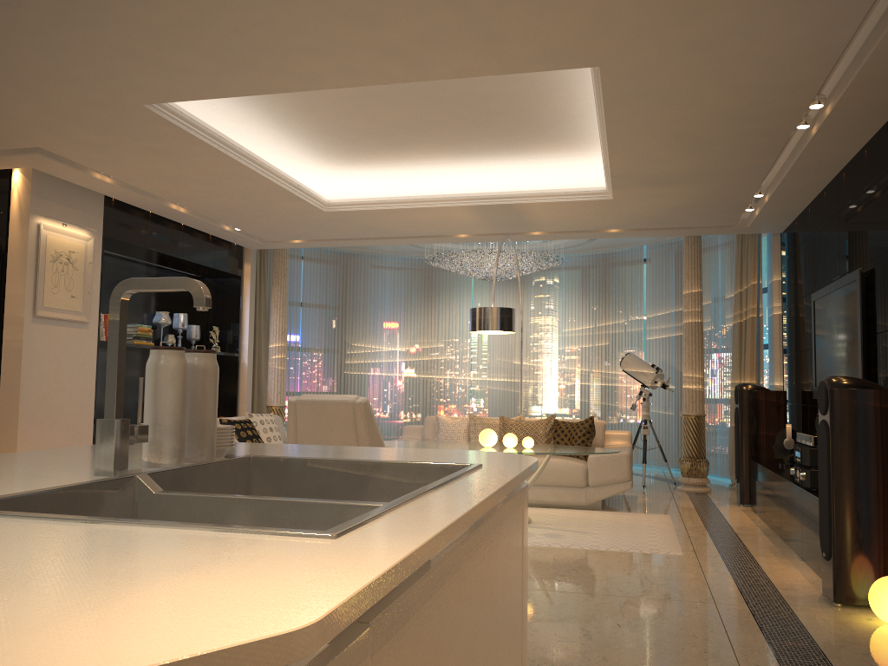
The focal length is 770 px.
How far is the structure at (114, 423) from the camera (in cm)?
122.7
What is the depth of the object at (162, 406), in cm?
135.8
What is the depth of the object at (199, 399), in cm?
146.1
